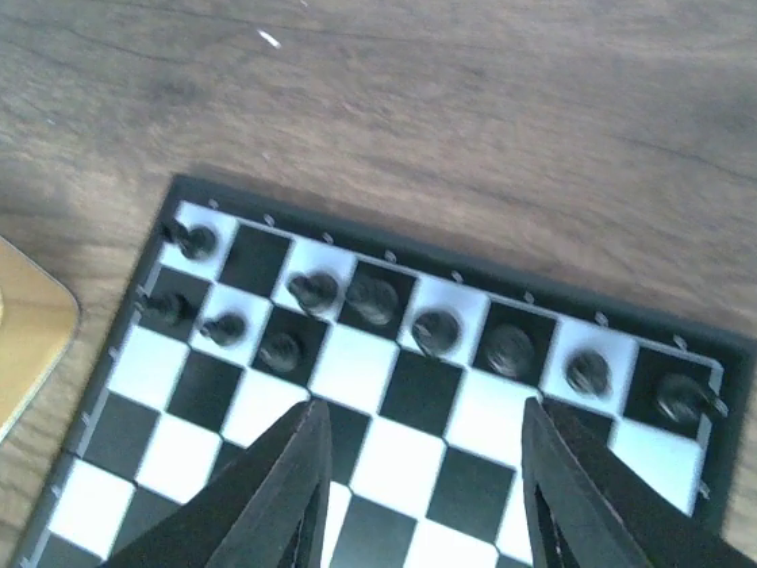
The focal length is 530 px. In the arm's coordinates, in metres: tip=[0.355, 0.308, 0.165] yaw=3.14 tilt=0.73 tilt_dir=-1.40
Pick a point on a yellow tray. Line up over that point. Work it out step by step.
Yellow tray: pixel (33, 314)
Going straight down, the gripper lands at: (472, 411)
Error right in the image ≈ -0.206 m
Error up in the image ≈ 0.042 m
Image right, in the arm's axes = (cos(yaw), sin(yaw)) = (cos(3.14), sin(3.14)) = (-1.000, 0.002)
Image up, in the arm's axes = (-sin(yaw), cos(yaw)) = (-0.002, -1.000)
Move = error right · image right + error up · image up = -0.206 · (-1.000, 0.002) + 0.042 · (-0.002, -1.000) = (0.206, -0.042) m
Target = tip + move = (0.355, 0.308) + (0.206, -0.042) = (0.561, 0.266) m
Length of the move = √(0.206² + (-0.042)²) = 0.210 m
Lined up before the move (within 0.02 m)? 0.210 ≥ 0.02, so no
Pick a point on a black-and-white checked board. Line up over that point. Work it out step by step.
Black-and-white checked board: pixel (426, 429)
Going straight down, the gripper lands at: (472, 411)
Error right in the image ≈ -0.019 m
Error up in the image ≈ -0.007 m
Image right, in the arm's axes = (cos(yaw), sin(yaw)) = (cos(3.14), sin(3.14)) = (-1.000, 0.002)
Image up, in the arm's axes = (-sin(yaw), cos(yaw)) = (-0.002, -1.000)
Move = error right · image right + error up · image up = -0.019 · (-1.000, 0.002) + (-0.007) · (-0.002, -1.000) = (0.019, 0.007) m
Target = tip + move = (0.355, 0.308) + (0.019, 0.007) = (0.374, 0.315) m
Length of the move = √(0.019² + 0.007²) = 0.02025 m
Lined up before the move (within 0.02 m)? 0.02025 ≥ 0.02, so no
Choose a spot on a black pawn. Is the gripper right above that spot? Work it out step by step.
Black pawn: pixel (435, 330)
Going straight down, the gripper lands at: (472, 411)
Error right in the image ≈ -0.014 m
Error up in the image ≈ 0.033 m
Image right, in the arm's axes = (cos(yaw), sin(yaw)) = (cos(3.14), sin(3.14)) = (-1.000, 0.002)
Image up, in the arm's axes = (-sin(yaw), cos(yaw)) = (-0.002, -1.000)
Move = error right · image right + error up · image up = -0.014 · (-1.000, 0.002) + 0.033 · (-0.002, -1.000) = (0.014, -0.033) m
Target = tip + move = (0.355, 0.308) + (0.014, -0.033) = (0.369, 0.275) m
Length of the move = √(0.014² + (-0.033)²) = 0.036 m
Lined up (within 0.02 m)? 0.036 ≥ 0.02, so no
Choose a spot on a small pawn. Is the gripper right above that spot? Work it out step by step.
Small pawn: pixel (198, 242)
Going straight down, the gripper lands at: (472, 411)
Error right in the image ≈ -0.126 m
Error up in the image ≈ 0.075 m
Image right, in the arm's axes = (cos(yaw), sin(yaw)) = (cos(3.14), sin(3.14)) = (-1.000, 0.002)
Image up, in the arm's axes = (-sin(yaw), cos(yaw)) = (-0.002, -1.000)
Move = error right · image right + error up · image up = -0.126 · (-1.000, 0.002) + 0.075 · (-0.002, -1.000) = (0.126, -0.075) m
Target = tip + move = (0.355, 0.308) + (0.126, -0.075) = (0.481, 0.233) m
Length of the move = √(0.126² + (-0.075)²) = 0.147 m
Lined up (within 0.02 m)? 0.147 ≥ 0.02, so no
